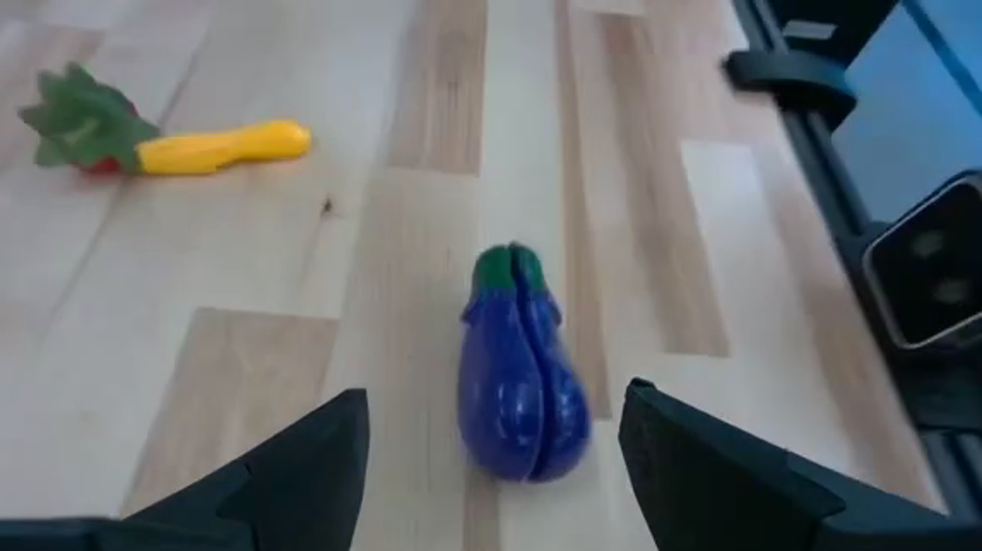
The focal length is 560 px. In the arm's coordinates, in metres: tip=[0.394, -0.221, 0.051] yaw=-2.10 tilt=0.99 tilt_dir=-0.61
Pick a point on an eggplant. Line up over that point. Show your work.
Eggplant: at (522, 384)
Going straight down, the gripper lands at: (454, 498)
Error right in the image ~ 0.012 m
Error up in the image ~ 0.017 m
Image right, in the arm's axes = (cos(yaw), sin(yaw)) = (cos(-2.10), sin(-2.10)) = (-0.505, -0.863)
Image up, in the arm's axes = (-sin(yaw), cos(yaw)) = (0.863, -0.505)
Move = error right * image right + error up * image up = 0.012 * (-0.505, -0.863) + 0.017 * (0.863, -0.505) = (0.009, -0.019) m
New position = tip + move = (0.394, -0.221) + (0.009, -0.019) = (0.403, -0.240) m
Length of the move = sqrt(0.009**2 + (-0.019)**2) = 0.021 m
Lined up already (within 0.02 m)? 0.021 >= 0.02, so no
